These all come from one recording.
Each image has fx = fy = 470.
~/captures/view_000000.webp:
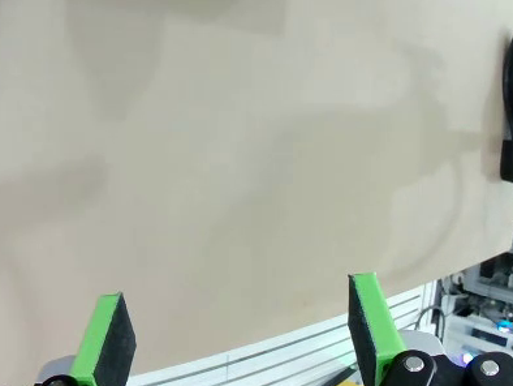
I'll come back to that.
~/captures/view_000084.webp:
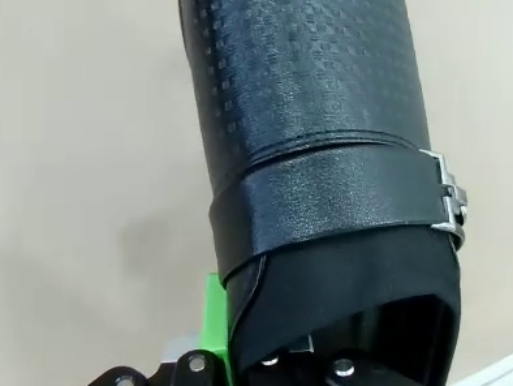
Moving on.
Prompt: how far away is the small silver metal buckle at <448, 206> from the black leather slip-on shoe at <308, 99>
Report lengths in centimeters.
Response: 4.4 cm

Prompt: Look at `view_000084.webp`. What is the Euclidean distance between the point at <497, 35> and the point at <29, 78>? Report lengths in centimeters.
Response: 30.7 cm

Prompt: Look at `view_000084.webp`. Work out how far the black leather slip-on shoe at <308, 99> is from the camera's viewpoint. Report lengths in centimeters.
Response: 10.8 cm

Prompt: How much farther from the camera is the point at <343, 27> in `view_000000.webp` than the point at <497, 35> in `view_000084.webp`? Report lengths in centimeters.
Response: 18.1 cm

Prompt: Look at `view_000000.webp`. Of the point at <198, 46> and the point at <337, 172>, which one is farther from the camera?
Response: the point at <337, 172>

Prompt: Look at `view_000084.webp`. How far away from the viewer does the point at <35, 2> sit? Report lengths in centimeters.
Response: 23.7 cm

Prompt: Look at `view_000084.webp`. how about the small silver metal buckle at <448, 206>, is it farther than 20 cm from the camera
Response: no

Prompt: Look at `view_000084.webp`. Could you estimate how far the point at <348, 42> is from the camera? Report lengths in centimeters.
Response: 11.1 cm

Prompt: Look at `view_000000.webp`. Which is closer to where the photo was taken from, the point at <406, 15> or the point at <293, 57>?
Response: the point at <293, 57>

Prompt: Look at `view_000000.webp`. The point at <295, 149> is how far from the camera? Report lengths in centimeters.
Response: 45.3 cm

